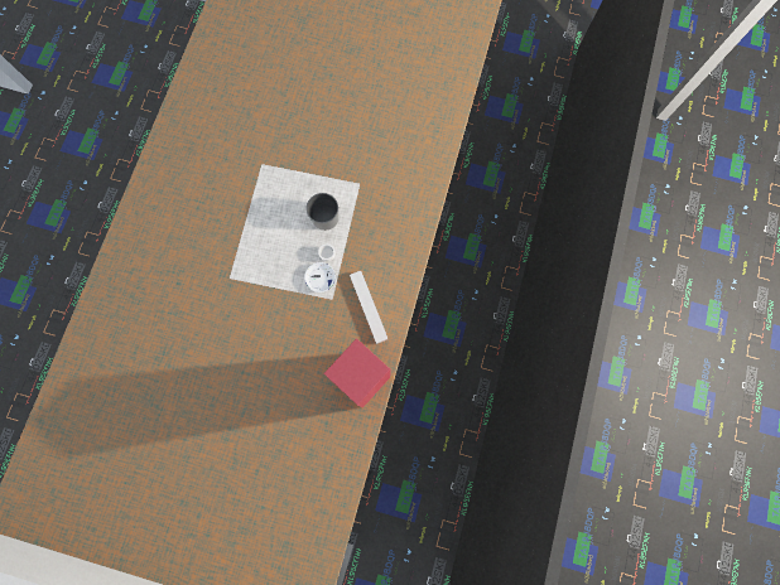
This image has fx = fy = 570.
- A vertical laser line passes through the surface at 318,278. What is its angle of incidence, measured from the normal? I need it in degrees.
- 0 degrees
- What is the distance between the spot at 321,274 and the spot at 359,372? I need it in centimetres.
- 29.8 centimeters
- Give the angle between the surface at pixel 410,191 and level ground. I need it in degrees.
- 0 degrees
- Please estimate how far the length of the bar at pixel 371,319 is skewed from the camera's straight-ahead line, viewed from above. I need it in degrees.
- 22 degrees
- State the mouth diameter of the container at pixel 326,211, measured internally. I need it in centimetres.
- 5.9 centimeters
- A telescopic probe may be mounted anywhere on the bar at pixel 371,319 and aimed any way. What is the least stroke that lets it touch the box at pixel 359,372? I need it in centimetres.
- 3.0 centimeters
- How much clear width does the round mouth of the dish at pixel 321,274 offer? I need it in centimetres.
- 5.8 centimeters
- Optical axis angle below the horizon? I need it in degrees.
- 78 degrees
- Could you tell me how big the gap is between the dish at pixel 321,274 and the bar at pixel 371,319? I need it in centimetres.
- 2.8 centimeters
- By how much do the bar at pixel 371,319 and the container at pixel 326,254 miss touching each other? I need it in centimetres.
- 4.9 centimeters
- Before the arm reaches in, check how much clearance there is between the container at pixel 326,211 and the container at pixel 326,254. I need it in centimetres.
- 3.4 centimeters
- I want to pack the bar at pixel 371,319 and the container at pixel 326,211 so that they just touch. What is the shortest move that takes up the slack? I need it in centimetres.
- 10.7 centimeters
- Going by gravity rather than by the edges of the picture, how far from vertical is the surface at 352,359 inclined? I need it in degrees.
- 90 degrees
